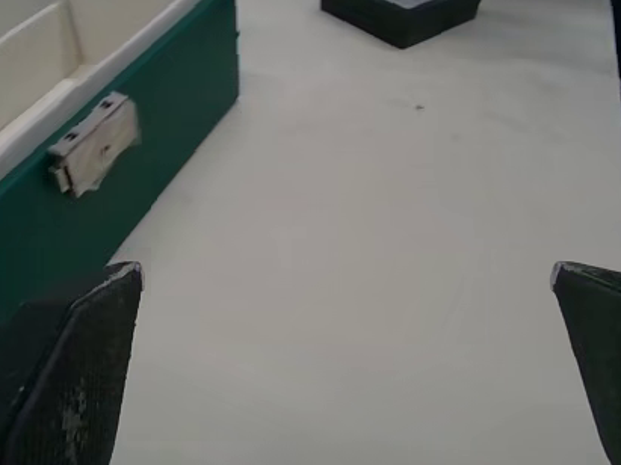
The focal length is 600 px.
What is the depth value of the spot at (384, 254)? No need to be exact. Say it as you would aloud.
Two hundred seventeen millimetres
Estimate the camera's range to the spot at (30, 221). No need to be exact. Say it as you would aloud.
One hundred sixty millimetres
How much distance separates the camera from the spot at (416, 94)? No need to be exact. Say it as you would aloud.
Two hundred ninety-seven millimetres
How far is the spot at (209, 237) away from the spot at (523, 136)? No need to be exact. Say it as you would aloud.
One hundred fifty-one millimetres
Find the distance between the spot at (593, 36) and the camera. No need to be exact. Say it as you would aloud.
Three hundred forty-five millimetres
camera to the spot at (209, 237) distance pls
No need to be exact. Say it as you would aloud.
Two hundred twenty-one millimetres
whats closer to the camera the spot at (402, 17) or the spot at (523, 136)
The spot at (523, 136)
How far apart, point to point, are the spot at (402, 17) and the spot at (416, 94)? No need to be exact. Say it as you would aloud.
Fifty-two millimetres
